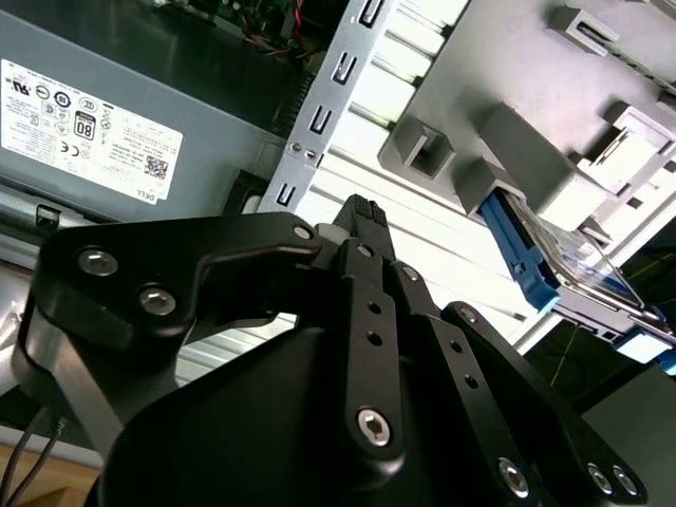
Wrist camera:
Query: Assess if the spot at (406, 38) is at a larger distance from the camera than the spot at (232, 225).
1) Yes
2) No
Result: 1) Yes
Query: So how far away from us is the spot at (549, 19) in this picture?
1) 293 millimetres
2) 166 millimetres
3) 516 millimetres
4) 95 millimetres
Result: 1) 293 millimetres
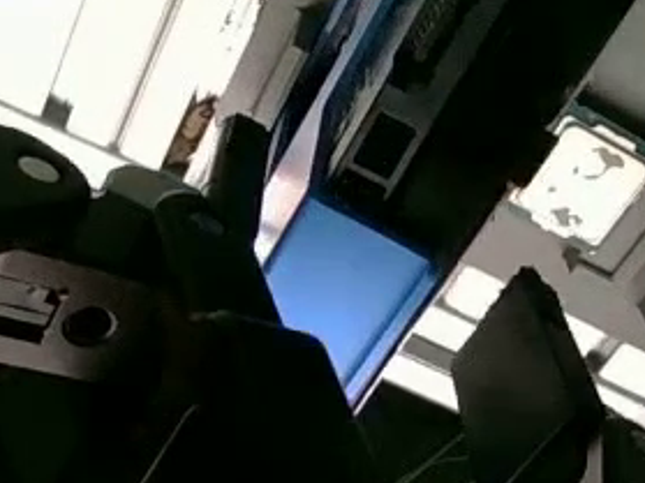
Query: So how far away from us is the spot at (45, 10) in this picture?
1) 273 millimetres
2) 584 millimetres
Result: 1) 273 millimetres
